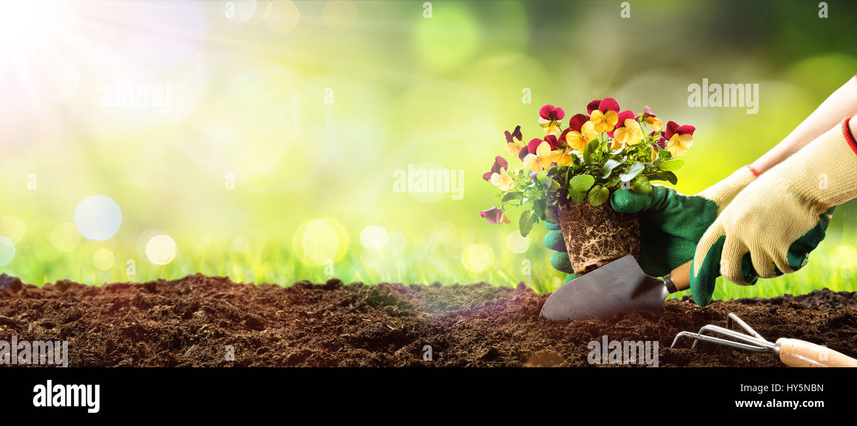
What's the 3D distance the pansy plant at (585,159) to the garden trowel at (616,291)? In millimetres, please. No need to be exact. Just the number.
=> 118
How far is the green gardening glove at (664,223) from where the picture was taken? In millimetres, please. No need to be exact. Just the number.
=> 582
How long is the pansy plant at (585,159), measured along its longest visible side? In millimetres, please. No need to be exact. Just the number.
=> 205
